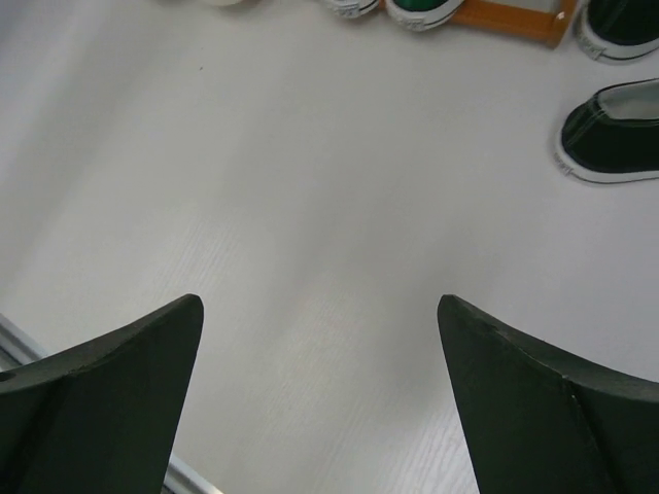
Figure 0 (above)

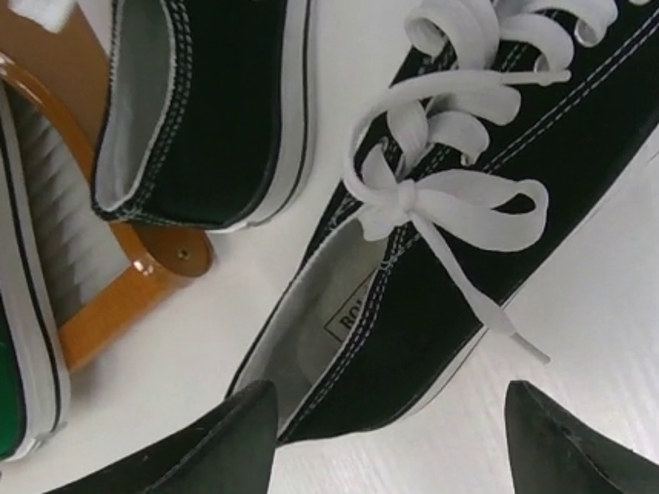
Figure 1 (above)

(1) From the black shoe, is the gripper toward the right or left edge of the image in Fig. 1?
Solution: right
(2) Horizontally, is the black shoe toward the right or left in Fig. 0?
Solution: right
